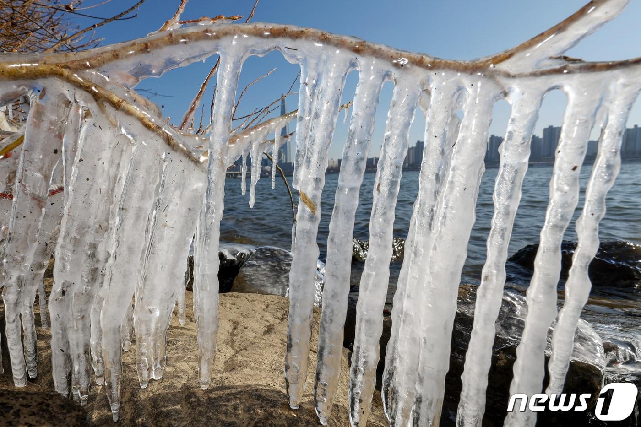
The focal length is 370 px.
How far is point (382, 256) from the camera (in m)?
0.47
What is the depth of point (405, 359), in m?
0.49
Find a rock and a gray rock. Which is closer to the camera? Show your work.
Rock: at (504, 359), depth ≈ 79.5 cm
Gray rock: at (273, 273), depth ≈ 143.4 cm
Compare the depths: 79.5 < 143.4
Closer to the camera: rock
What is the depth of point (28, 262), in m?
0.49
